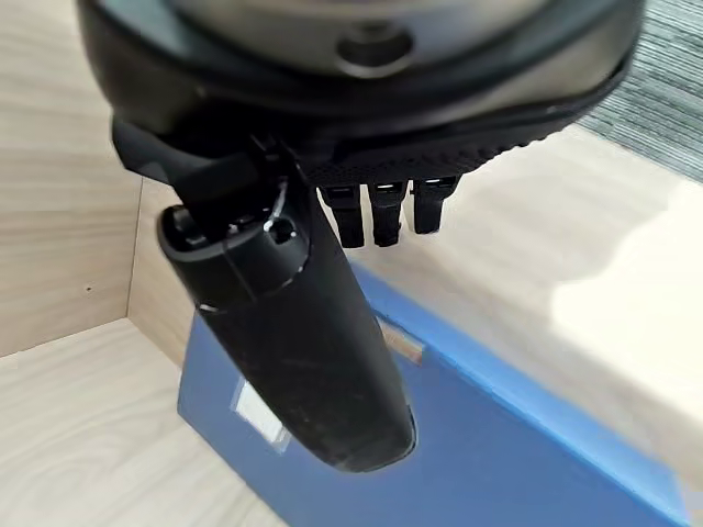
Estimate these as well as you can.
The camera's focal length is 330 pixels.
Depth of the spot at pixel 345,504 minus depth of the spot at pixel 304,167? Answer: Just about 16.1 centimeters.
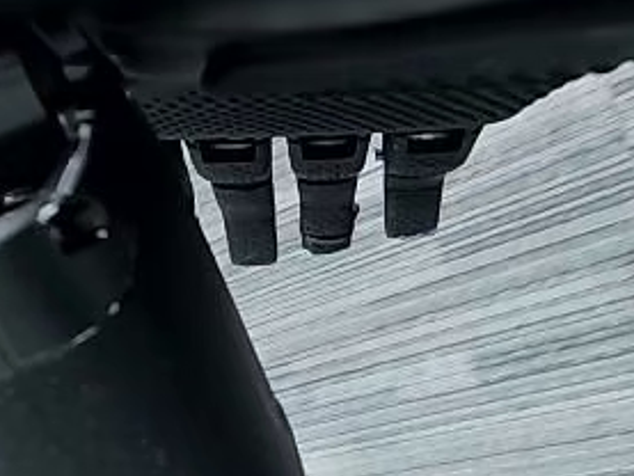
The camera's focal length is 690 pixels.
Depth of the spot at pixel 577,330 minus depth of the spot at pixel 5,458? Answer: Just about 52.3 centimeters.
